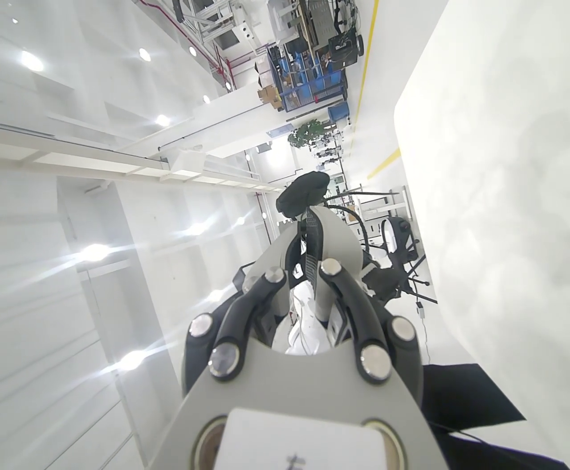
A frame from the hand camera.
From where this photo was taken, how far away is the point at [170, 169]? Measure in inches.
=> 258.0in
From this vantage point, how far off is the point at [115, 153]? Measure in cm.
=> 523.7cm
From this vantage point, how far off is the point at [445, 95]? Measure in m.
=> 0.306m
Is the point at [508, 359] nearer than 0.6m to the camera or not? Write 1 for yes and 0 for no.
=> 1
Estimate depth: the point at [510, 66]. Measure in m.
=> 0.194m
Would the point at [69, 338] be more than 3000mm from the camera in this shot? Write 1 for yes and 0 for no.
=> 1
